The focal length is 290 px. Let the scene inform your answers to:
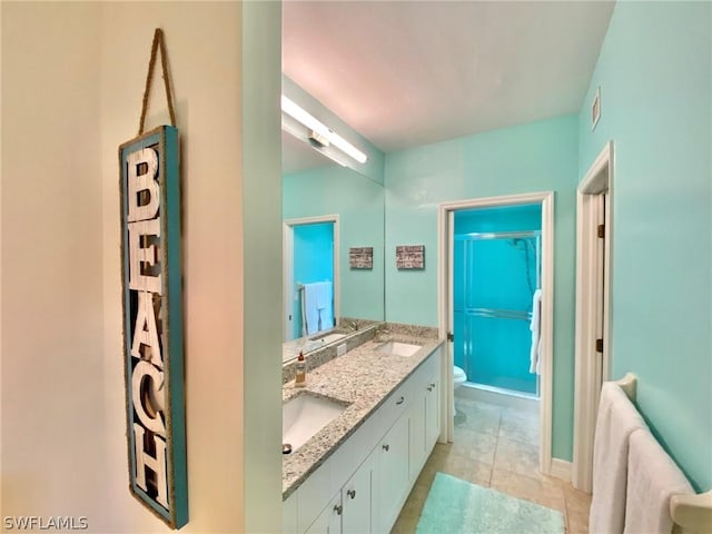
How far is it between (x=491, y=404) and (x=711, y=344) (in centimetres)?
311

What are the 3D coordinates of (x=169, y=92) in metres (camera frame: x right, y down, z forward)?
(-0.42, -0.39, 0.66)

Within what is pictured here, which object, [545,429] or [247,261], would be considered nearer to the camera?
[247,261]

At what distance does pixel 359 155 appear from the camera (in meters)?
2.22

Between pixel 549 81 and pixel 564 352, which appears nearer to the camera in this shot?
pixel 549 81

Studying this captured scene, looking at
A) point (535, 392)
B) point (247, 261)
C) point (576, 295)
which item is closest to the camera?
point (247, 261)

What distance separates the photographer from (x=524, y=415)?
9.73ft

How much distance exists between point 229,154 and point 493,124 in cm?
215

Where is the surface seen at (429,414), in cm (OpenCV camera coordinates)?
(54, 109, 215)

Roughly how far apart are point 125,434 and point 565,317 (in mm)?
2418

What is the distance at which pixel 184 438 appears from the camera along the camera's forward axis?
67 cm

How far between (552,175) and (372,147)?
1.37m

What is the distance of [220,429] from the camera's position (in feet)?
2.00

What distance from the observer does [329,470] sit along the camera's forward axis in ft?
3.36

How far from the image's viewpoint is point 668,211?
0.75 metres

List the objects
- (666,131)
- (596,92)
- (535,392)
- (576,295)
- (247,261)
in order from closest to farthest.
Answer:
(247,261) < (666,131) < (596,92) < (576,295) < (535,392)

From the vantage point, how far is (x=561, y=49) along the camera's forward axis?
139 cm

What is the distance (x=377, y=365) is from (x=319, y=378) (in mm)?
403

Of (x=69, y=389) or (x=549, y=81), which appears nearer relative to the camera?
(x=69, y=389)

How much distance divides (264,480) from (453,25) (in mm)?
1710

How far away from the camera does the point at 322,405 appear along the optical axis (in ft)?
4.84

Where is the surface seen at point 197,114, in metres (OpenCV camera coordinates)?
(-0.34, -0.33, 0.63)

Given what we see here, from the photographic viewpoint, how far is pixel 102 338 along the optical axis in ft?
2.84
